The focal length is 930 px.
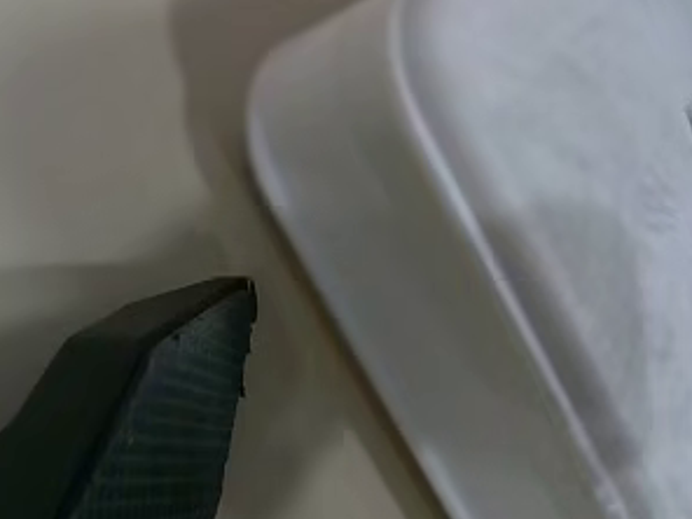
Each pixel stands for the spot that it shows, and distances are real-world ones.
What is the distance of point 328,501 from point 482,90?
0.050 meters

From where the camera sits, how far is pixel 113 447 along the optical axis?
0.229 feet

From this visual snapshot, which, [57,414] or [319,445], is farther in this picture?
[319,445]

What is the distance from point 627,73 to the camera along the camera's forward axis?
0.131 m

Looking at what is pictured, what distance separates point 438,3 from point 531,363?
39 mm

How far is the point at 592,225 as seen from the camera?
106mm

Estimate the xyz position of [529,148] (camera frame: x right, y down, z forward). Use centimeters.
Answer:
(2.0, -1.2, 10.1)

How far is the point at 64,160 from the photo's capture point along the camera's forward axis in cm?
9.7

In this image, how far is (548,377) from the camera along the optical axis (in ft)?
0.307

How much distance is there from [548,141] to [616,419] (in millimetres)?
33

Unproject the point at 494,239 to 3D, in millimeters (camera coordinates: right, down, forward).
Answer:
(15, -2, 92)

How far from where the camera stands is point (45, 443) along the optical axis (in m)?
0.070

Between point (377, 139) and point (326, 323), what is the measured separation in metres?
0.027

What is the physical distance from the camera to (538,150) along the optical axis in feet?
0.335

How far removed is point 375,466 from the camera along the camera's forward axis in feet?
0.378

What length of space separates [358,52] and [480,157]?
0.017m

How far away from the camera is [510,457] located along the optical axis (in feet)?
0.330

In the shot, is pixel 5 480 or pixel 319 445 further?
pixel 319 445

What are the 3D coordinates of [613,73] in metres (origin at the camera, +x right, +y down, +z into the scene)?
(0.038, -0.027, 0.127)

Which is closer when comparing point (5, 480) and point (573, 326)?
point (5, 480)

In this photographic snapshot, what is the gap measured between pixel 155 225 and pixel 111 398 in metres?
0.033
